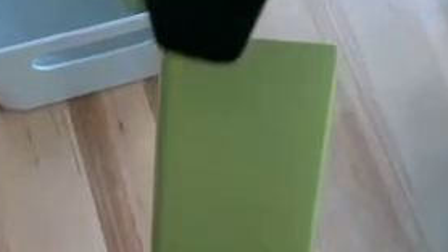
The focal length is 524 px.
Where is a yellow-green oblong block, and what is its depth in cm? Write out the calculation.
Pixel: (240, 194)
Edges: (155, 197), (317, 207)
Size in pixels = √((317 - 155)² + (207 - 197)²) = 162 px
Actual size ≈ 3.0 cm
Depth = focal length × actual size / size in pixels = 524 × 3.0 / 162 = 9.7 cm
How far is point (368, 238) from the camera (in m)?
0.290
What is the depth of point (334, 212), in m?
0.291
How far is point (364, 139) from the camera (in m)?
0.302
